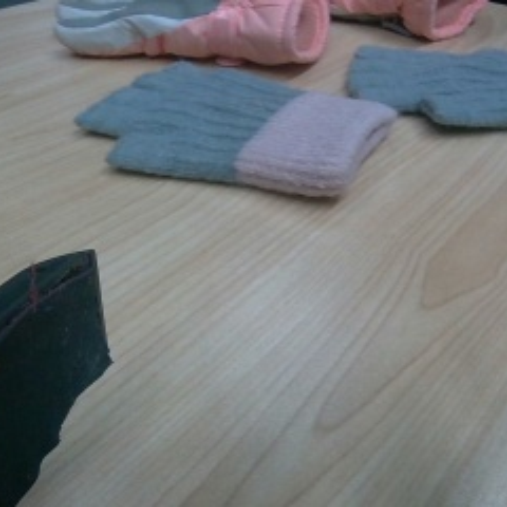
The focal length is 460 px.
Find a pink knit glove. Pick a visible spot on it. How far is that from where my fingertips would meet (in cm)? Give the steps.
Where the fingertips would meet: pixel (324, 284), depth ~ 11.4 cm
Pink knit glove: pixel (271, 32), depth ~ 28.0 cm
Forward = object depth - fingertip depth = 28.0 - 11.4 = 16.6 cm
Right of the fingertips ~ -1.8 cm
Down from the fingertips ~ -14.3 cm
Distance = sqrt(forward**2 + right**2 + down**2) = sqrt(16.6**2 + (-1.8)**2 + (-14.3)**2) = 22.0 cm
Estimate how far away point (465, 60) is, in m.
0.291
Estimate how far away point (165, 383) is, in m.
0.138
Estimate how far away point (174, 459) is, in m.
0.122
